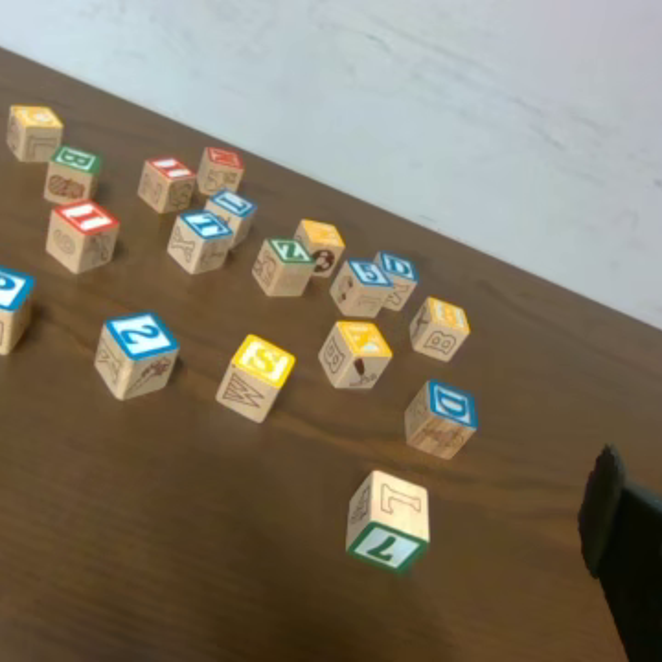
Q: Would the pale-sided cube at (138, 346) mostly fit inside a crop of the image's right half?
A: No.
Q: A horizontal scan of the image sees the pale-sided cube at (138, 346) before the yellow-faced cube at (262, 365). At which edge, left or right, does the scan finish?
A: Right.
